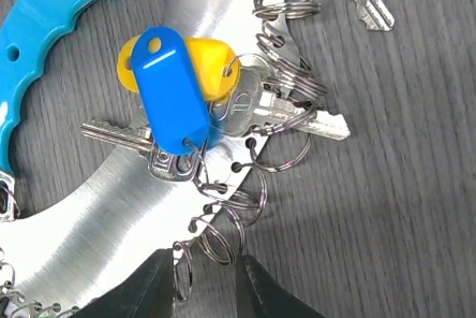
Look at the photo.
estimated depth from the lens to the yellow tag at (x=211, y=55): 145mm
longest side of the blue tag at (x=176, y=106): 48mm
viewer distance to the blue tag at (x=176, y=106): 146mm
